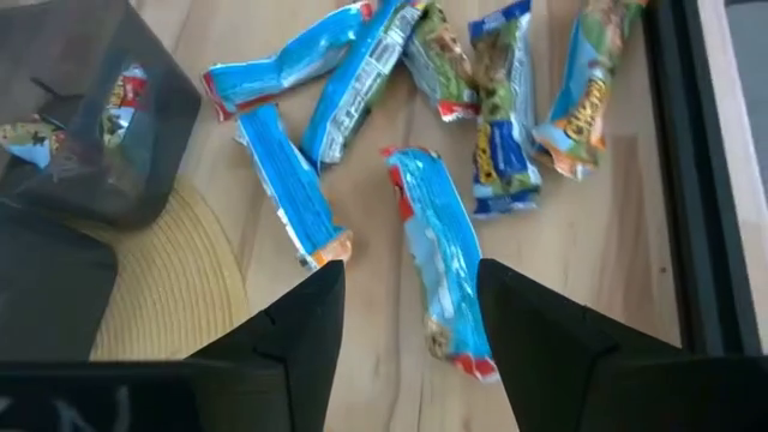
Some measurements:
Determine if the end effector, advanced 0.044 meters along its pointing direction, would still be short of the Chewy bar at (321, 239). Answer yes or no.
yes
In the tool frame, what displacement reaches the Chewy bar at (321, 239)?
0.043 meters to the left, then 0.032 meters down, then 0.098 meters forward
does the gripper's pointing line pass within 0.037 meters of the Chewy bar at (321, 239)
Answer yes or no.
no
